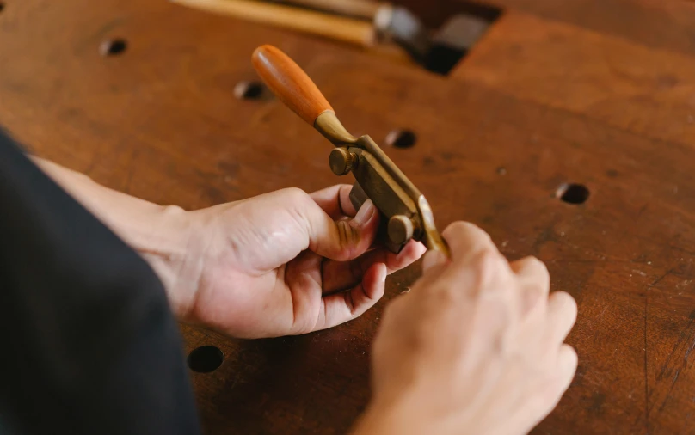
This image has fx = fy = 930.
The distance separating the orange wooden handle at column 290, row 82 and the brass tool at column 353, row 156 is roughly 68 mm.
Relative to the camera, the brass tool sits at a depth of 506 mm.
The point at column 582, row 184 and the point at column 432, row 327 differ in depth, and the closer of them is the point at column 432, row 327.
Relative to the camera, the orange wooden handle at column 290, row 82 sits at a depth of 541 mm.
From the lens, the point at column 276, row 219 is about 503 mm away.
